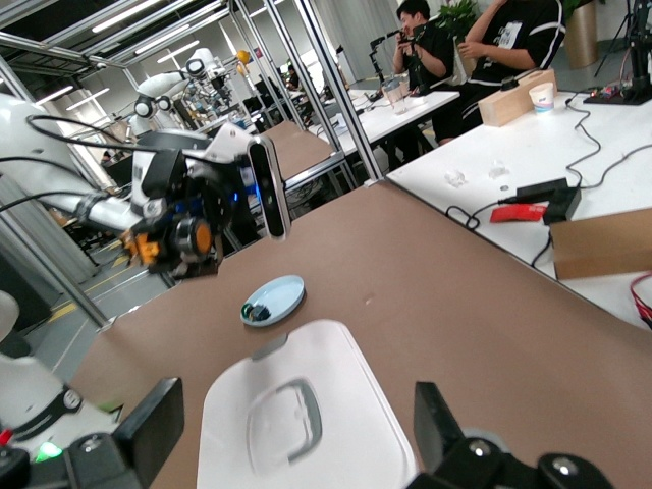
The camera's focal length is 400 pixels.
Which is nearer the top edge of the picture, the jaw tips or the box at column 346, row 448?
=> the jaw tips
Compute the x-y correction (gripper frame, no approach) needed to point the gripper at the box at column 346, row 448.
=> 1.2 inches right and 6.7 inches down
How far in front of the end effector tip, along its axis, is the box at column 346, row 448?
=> 8.4 inches
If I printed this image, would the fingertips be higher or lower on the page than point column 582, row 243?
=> lower
